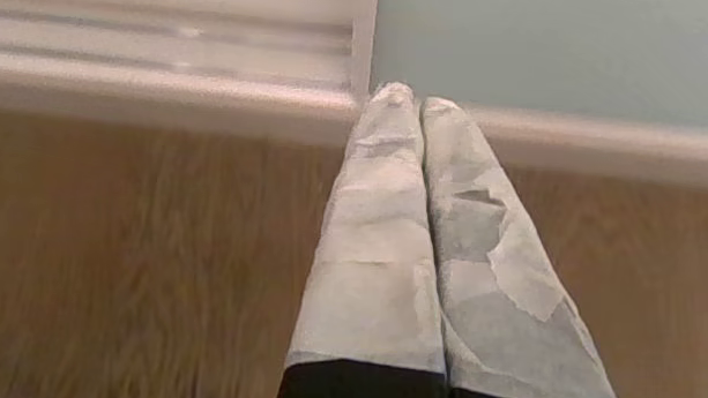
Query: camera to the floor near (x=66, y=282) distance pls
In meters, please.
Result: 0.729
Query: From the camera's point of view, is pixel (x=113, y=220) more than 1 m away?
Result: no
Query: What distance separates pixel (x=293, y=121) from the camera (meters)?
Result: 0.767
